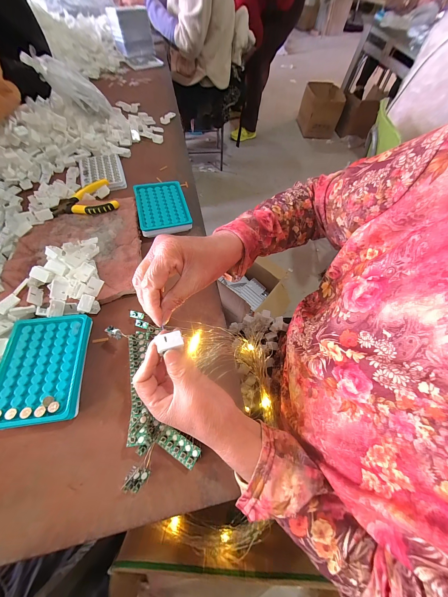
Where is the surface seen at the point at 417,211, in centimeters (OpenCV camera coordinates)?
(16.6, -7.5, 18.4)

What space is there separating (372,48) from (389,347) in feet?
8.01

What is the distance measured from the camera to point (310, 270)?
130.0cm

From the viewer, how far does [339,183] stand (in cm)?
27.1

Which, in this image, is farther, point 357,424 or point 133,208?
point 133,208

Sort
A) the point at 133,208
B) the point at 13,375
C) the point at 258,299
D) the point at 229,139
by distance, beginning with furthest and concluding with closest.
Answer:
1. the point at 229,139
2. the point at 258,299
3. the point at 133,208
4. the point at 13,375

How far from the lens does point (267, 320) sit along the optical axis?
1.548 ft

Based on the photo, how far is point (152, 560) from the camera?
36.5 centimetres

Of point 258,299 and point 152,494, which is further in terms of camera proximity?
point 258,299

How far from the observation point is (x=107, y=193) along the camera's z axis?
18.23 inches

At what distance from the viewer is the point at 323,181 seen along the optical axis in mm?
307

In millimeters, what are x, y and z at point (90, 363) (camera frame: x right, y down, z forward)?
(-187, 92, 302)

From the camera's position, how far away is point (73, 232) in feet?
1.30

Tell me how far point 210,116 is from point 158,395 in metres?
1.84

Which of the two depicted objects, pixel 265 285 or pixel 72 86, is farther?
pixel 265 285

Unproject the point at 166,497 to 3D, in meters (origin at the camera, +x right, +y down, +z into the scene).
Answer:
(-0.063, 0.219, 0.236)

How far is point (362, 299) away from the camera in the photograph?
0.22 meters

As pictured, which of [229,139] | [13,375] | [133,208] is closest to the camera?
[13,375]

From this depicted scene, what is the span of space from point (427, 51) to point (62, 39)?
136.9 cm

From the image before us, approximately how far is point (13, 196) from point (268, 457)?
64.8 cm

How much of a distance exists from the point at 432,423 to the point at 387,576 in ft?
0.51

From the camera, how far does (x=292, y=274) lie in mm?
1293

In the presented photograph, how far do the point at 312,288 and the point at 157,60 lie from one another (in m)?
1.29
